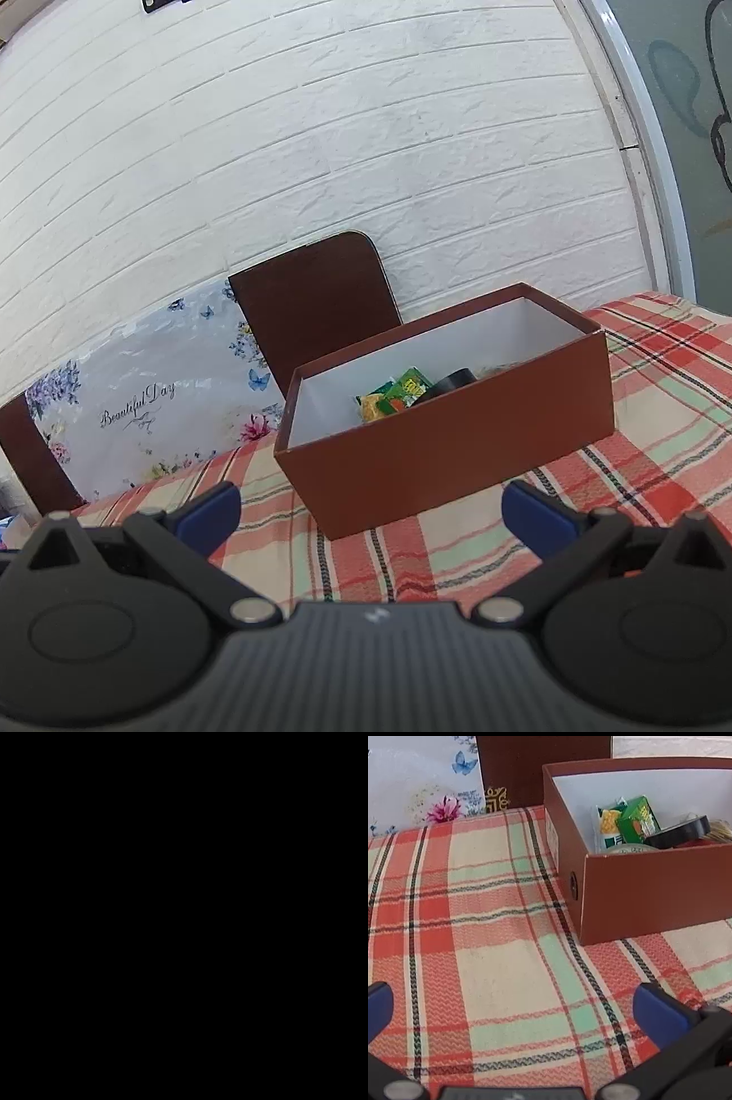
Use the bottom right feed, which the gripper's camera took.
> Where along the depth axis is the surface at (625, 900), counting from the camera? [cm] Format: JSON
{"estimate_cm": 29.4}
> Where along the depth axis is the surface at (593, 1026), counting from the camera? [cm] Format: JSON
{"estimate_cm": 26.1}
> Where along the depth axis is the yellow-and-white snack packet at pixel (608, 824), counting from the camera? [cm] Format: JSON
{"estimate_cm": 38.6}
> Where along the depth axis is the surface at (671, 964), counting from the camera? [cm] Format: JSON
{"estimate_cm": 30.0}
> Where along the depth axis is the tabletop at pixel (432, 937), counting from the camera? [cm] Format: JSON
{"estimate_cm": 32.8}
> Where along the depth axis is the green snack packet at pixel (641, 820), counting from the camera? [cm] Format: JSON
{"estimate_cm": 39.1}
